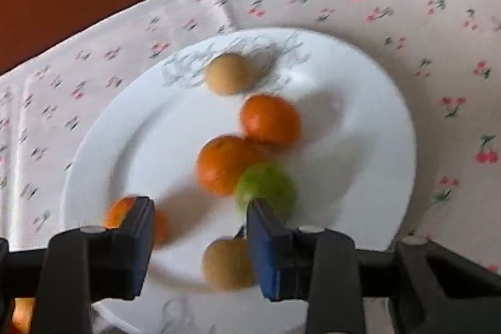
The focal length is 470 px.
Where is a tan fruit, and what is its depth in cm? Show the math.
Position in the image: (229, 72)
Opposite edges: (204, 80), (253, 67)
Size in pixels = √((253 - 204)² + (80 - 67)²) = 51 px
Physical size ≈ 3.1 cm
Depth = focal length × physical size / size in pixels = 470 × 3.1 / 51 = 28.6 cm
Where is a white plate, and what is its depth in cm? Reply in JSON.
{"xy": [362, 103], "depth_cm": 25.1}
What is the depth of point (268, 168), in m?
0.219
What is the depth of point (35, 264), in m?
0.089
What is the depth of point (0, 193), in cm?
33.3
